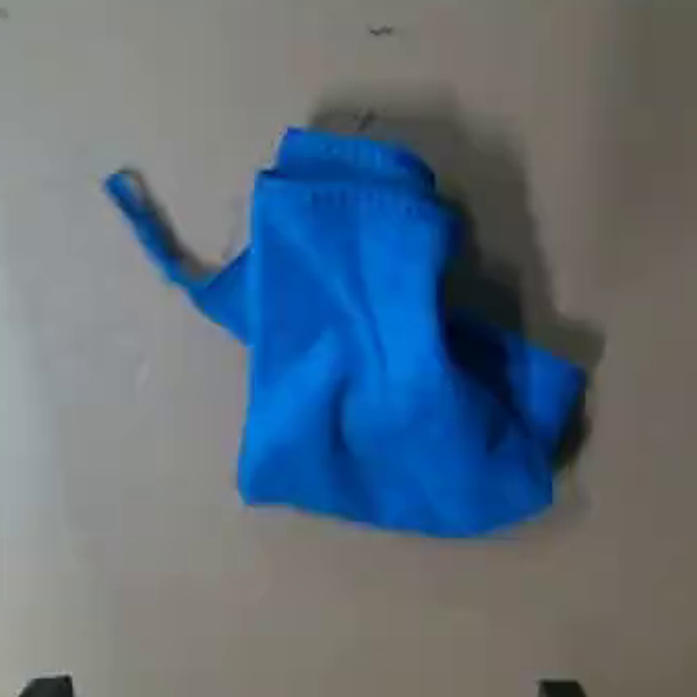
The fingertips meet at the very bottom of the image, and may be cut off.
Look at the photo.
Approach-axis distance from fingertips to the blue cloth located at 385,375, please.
Around 4.8 inches forward.
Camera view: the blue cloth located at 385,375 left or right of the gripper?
The answer is right.
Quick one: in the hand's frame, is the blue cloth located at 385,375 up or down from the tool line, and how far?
Move 2.1 inches up.
